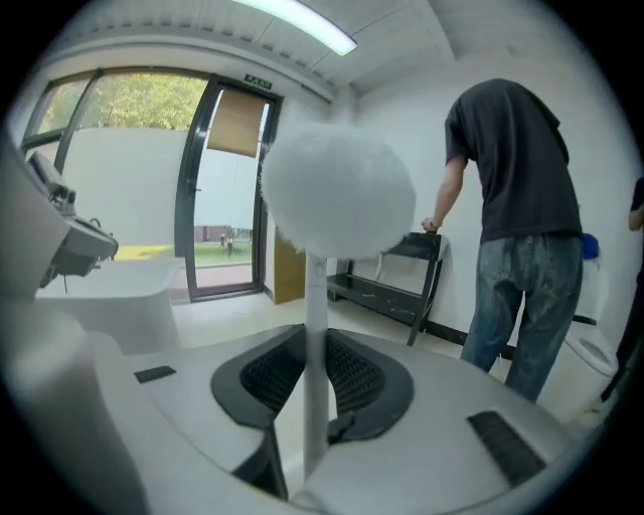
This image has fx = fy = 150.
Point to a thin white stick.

[314, 342]

